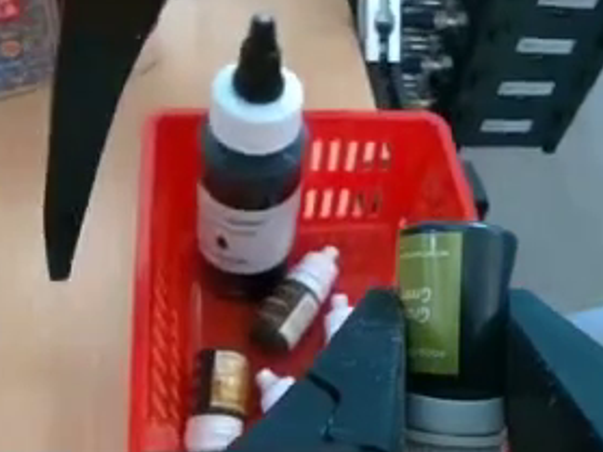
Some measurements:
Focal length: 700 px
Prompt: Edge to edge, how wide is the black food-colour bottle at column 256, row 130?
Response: 0.030 metres

